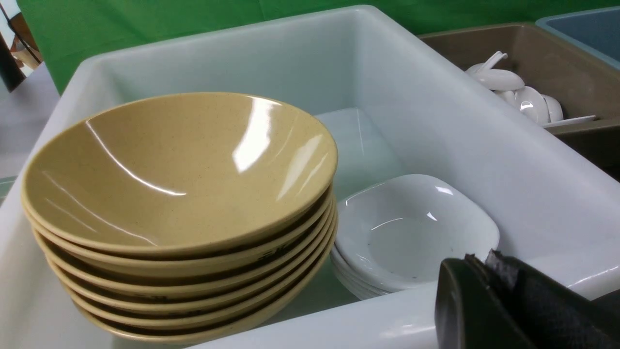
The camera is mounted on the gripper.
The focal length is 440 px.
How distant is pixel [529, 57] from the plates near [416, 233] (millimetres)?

Around 401 millimetres, point to point.

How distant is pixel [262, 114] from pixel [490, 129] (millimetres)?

Around 194 millimetres, point to point.

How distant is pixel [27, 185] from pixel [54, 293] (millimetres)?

Around 83 millimetres, point to point.

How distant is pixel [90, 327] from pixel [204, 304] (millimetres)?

Around 140 millimetres, point to point.

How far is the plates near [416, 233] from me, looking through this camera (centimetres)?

Close to 39.2 centimetres.

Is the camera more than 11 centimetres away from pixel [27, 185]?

Yes

